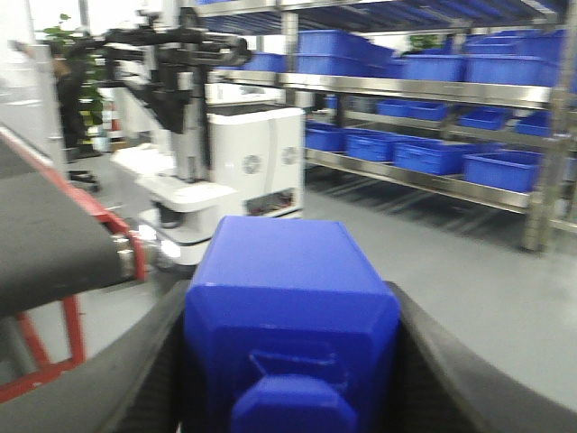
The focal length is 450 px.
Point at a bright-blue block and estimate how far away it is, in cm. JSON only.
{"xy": [288, 270], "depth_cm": 10.2}
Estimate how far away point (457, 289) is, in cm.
217.3
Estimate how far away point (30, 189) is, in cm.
112.3
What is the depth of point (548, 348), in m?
1.730
